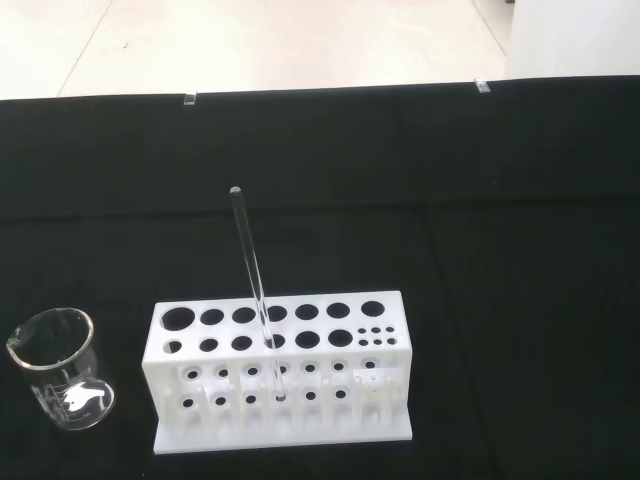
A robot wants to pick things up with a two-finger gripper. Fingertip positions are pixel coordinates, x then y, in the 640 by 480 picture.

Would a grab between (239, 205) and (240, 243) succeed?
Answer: Yes

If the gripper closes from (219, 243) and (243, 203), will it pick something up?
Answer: Yes

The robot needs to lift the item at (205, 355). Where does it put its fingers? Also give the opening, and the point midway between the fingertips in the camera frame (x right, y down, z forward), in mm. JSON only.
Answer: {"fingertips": [[219, 225], [262, 218]], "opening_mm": 32, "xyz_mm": [-60, -14, 447]}

